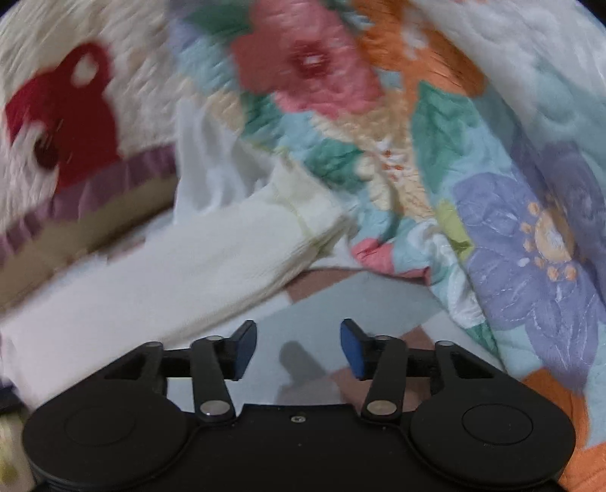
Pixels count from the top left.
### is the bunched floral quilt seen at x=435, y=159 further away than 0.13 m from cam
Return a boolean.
True

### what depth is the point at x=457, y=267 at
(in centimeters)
17.5 cm.

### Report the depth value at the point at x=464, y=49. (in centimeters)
12.3 cm.

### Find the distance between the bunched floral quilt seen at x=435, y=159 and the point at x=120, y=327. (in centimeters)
31.9 cm.

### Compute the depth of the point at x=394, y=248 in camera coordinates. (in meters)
0.198 m.

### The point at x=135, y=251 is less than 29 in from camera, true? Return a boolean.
True

